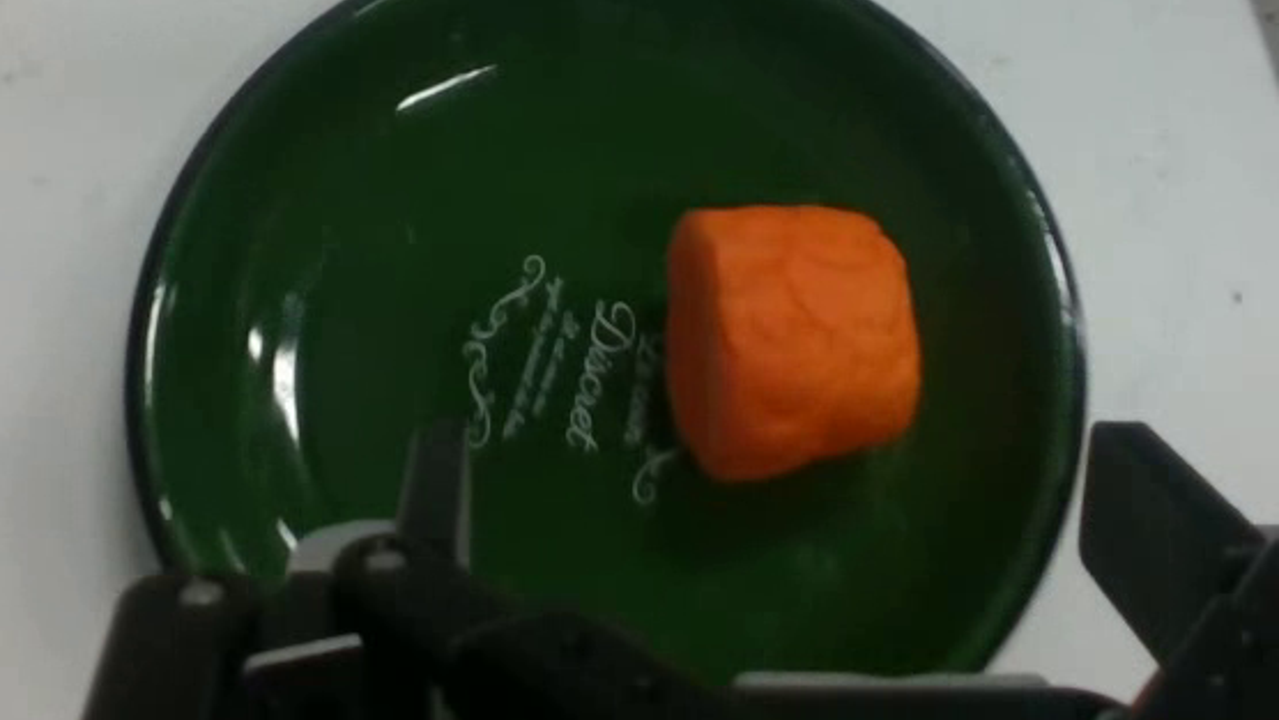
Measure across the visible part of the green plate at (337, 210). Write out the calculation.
Physical size ≈ 22.1 cm
Edges: (170, 196), (1085, 385)
Size in the image = √((1085 - 170)² + (385 - 196)²) = 934 px
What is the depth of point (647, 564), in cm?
33.1
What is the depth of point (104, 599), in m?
0.338
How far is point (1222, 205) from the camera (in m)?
0.364
